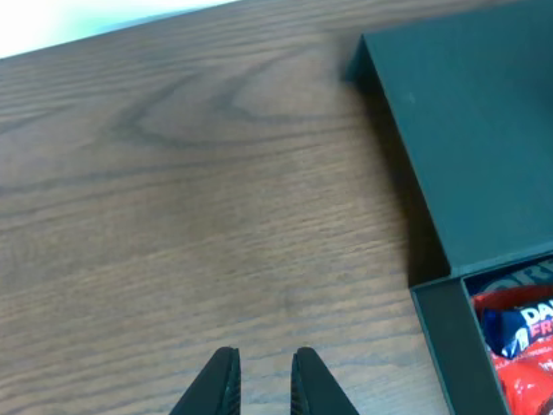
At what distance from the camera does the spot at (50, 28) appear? 38.2 centimeters
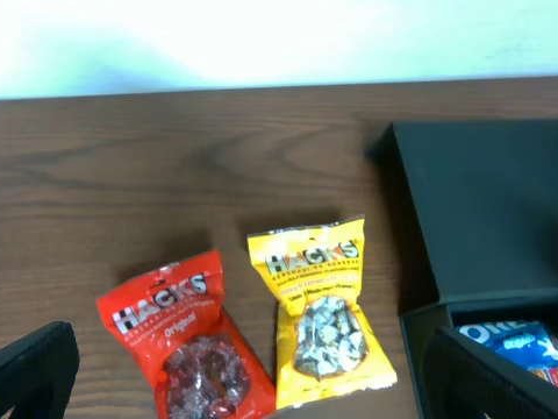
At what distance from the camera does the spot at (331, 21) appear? 43.6 centimeters
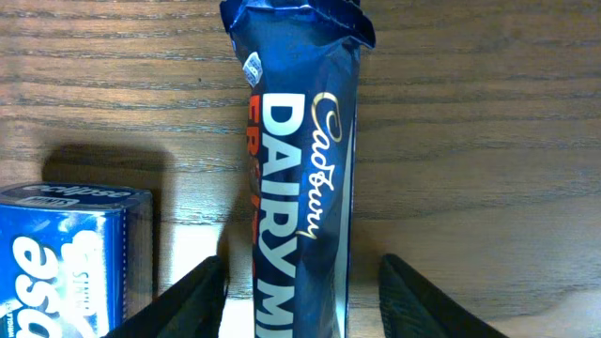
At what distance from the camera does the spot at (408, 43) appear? 8.8 centimeters
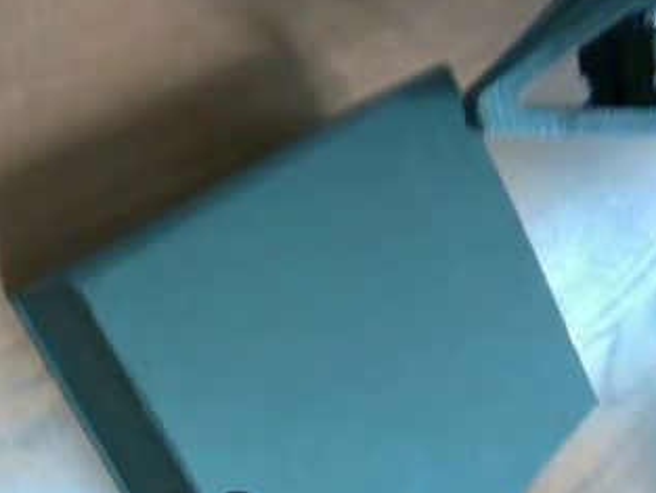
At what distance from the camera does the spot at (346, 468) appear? 25.2 centimeters
